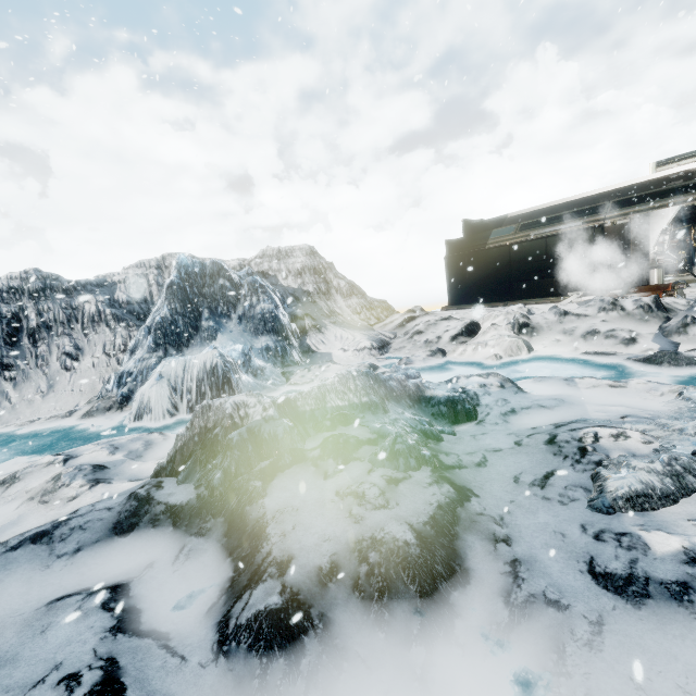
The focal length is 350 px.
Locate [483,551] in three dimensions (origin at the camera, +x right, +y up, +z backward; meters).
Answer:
(1.19, -1.79, -3.06)

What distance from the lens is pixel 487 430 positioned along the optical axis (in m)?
5.40

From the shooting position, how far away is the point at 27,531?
4.22 meters

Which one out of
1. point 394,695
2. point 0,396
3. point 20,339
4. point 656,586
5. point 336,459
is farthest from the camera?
point 20,339

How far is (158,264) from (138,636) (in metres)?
18.9

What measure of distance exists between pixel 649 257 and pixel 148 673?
54.4 feet

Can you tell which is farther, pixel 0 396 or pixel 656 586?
pixel 0 396

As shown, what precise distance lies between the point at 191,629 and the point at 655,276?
16641mm

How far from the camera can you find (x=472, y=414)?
5.90 metres

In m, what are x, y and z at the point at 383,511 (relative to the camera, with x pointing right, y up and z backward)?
(0.34, -1.57, -3.34)

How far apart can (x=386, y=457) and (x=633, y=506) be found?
7.68 ft

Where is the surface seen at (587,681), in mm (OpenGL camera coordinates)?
(1445, -2009, -2098)

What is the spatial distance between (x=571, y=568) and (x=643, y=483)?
1.30 meters

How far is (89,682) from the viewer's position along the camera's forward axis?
2258 mm

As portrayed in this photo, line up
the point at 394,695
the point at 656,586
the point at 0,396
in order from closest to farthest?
the point at 394,695, the point at 656,586, the point at 0,396

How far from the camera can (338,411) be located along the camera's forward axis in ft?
17.3

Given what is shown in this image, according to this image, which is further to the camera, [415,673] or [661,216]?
[661,216]

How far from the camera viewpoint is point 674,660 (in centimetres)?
211

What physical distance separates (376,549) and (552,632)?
51.9 inches

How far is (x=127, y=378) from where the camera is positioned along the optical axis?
1107cm

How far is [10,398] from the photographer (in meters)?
11.4

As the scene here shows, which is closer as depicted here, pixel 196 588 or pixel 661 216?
pixel 196 588

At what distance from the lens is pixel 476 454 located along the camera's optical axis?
458cm
